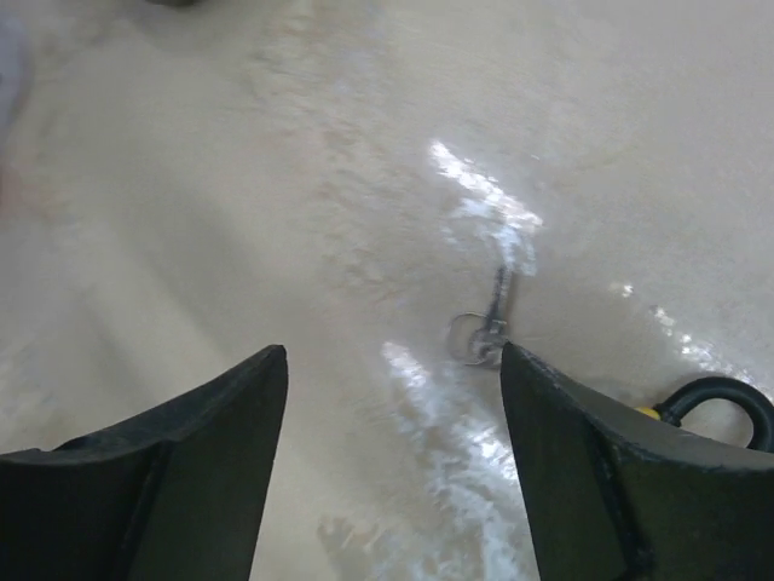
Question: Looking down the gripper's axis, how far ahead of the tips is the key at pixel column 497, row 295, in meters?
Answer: 0.049 meters from the fingertips.

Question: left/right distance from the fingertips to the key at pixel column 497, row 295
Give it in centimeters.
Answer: 4.4 centimeters to the right, more or less.

